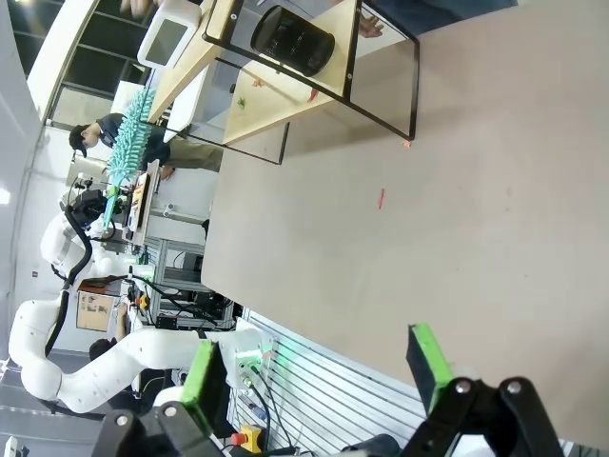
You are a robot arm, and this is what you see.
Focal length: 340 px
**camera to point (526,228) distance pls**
Around 0.359 m.

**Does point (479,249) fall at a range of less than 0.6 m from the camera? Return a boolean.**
True

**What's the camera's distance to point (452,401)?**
Around 0.085 m.

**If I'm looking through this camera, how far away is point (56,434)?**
Around 3.007 m.

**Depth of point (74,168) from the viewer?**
Around 4.401 m.

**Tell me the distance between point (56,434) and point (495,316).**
Around 4.972 m.

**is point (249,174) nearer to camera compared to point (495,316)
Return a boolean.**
False

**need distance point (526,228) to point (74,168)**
Around 5.668 m.

